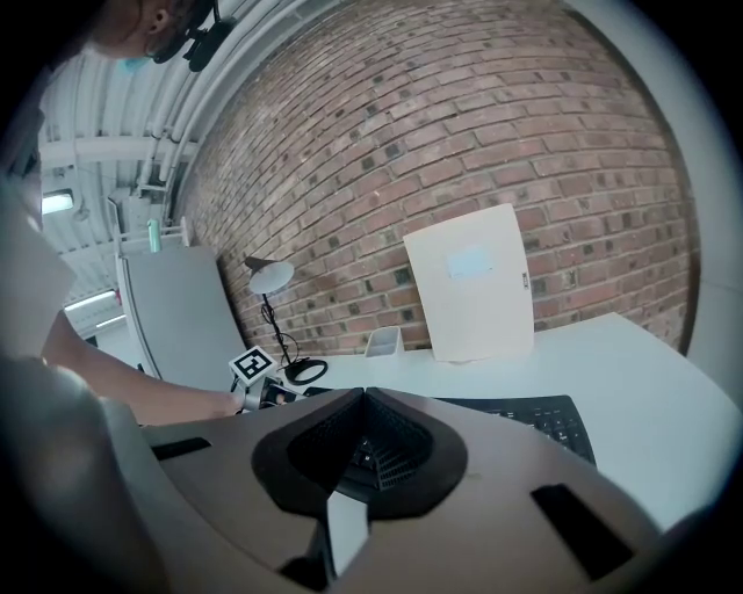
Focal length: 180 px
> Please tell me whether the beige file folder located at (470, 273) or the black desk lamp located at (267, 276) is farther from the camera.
the black desk lamp
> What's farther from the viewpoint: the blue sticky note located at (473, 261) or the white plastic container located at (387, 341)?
the white plastic container
